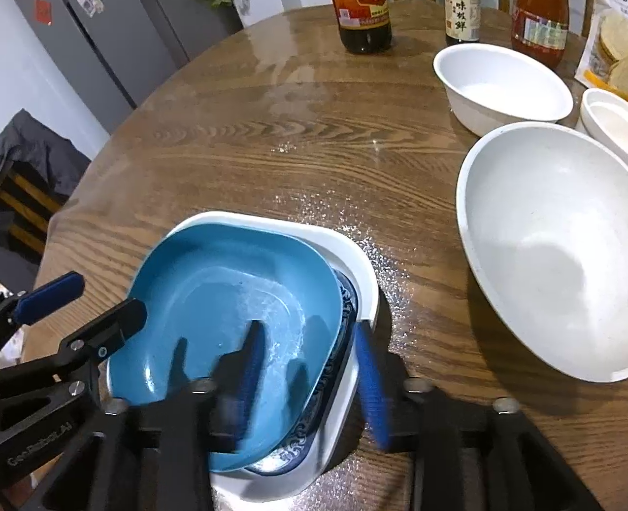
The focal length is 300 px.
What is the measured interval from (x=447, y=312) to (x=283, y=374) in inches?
3.67

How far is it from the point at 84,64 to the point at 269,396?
1.64 meters

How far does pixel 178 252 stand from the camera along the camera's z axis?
17.9 cm

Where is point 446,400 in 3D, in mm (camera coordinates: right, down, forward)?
(37, 41, 73)

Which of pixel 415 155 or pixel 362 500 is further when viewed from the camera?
pixel 415 155

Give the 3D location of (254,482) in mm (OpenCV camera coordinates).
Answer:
(-28, 109, 114)

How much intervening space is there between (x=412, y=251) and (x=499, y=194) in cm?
6.2

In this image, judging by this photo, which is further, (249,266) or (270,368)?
(249,266)

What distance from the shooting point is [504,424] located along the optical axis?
6.0 centimetres

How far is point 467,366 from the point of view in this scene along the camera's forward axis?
13.6 centimetres

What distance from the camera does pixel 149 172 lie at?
28.1cm

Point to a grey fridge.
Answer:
(82,11)

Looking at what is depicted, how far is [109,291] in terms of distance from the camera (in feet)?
0.71

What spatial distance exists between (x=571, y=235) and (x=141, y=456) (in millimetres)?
234

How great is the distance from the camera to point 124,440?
55 mm

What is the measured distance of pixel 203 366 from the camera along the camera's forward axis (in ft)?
0.52

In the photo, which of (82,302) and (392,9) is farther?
(392,9)

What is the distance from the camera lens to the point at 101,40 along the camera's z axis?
2.579 feet
